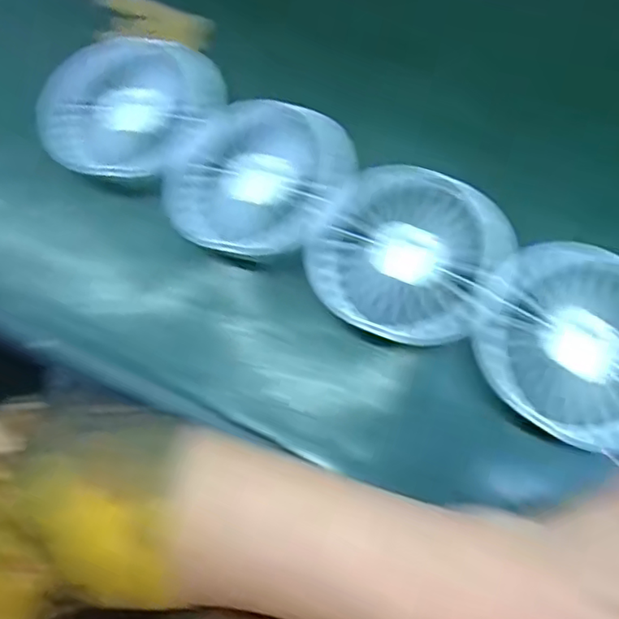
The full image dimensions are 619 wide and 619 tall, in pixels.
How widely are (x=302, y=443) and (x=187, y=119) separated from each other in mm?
187

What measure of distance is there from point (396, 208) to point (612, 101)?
195 millimetres

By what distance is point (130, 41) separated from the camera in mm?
348

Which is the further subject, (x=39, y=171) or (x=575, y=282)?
(x=39, y=171)

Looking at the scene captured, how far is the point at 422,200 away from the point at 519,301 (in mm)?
71

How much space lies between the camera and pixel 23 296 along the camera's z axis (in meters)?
0.32

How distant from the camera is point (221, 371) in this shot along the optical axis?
29.5 cm

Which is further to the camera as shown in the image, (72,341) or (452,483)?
(72,341)

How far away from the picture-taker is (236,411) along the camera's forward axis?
0.29 m

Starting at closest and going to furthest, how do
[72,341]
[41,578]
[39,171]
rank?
[41,578], [72,341], [39,171]

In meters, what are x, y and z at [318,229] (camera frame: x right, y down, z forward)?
(0.005, -0.040, 0.301)

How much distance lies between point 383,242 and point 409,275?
0.02 meters

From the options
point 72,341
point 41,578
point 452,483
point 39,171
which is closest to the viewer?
point 41,578

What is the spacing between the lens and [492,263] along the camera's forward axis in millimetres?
286

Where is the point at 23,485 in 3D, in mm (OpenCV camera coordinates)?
(-100, 62, 210)

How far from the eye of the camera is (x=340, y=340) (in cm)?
29.9

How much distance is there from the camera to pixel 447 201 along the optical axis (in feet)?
1.00

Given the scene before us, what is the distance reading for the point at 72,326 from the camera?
304 mm

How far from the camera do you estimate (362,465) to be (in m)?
0.28

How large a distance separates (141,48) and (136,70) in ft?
0.04

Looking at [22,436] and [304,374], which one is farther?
[304,374]

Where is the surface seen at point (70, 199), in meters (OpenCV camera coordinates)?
(-0.131, -0.060, 0.330)

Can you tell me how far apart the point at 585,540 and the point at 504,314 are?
121 mm
